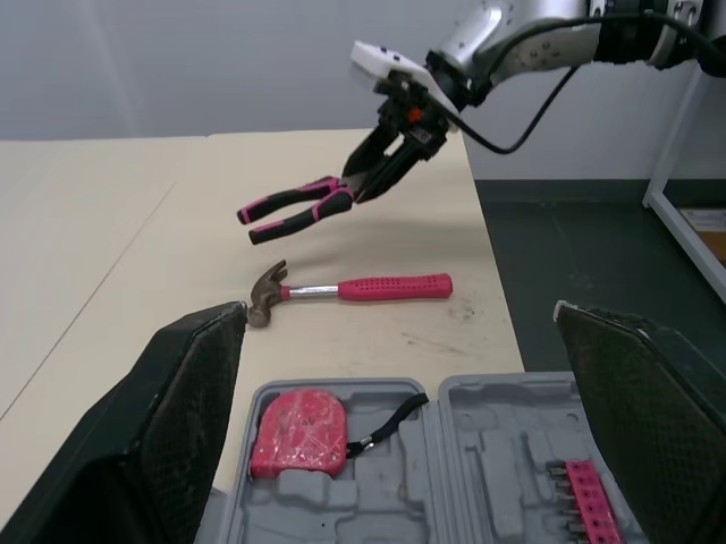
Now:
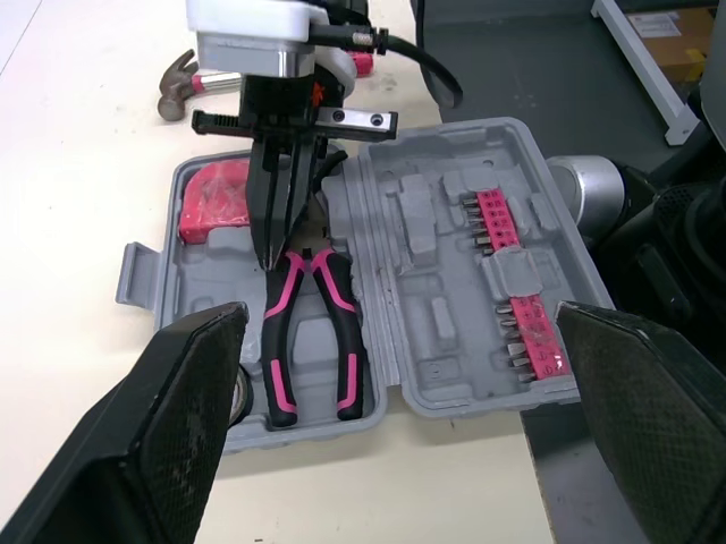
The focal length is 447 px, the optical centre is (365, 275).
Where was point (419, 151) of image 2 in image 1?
[500, 398]
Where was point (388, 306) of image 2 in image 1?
out of view
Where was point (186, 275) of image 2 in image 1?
[250, 520]
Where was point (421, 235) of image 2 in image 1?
[506, 512]
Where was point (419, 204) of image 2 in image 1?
[502, 469]
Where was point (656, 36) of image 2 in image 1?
[711, 231]
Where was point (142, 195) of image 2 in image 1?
hidden
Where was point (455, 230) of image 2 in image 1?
[542, 504]
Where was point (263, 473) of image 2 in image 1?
out of view
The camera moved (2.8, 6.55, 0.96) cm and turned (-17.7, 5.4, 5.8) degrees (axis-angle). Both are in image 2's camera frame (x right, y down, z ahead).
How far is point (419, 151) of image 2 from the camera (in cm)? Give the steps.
Match in image 1: (500, 398)
Lens distortion: small
Without the rotation = (500, 398) rotated by (17.7, -5.4, -5.8) degrees = (456, 245)
Shift in y = 245 - 151 = 94 px
Pixels from centre = 245 - 275 = -30 px
Depth = (focal length * move down - pixels from centre * move ahead) / shift = (447 * 6.55 - (-30) * 0.96) / 94 = (2927.85 - (-28.8)) / 94 = 2956.65 / 94 = 31.5 cm
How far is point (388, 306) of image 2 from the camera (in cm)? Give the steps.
Match in image 1: out of view, so can't triangulate
Depth: about 24.5 cm
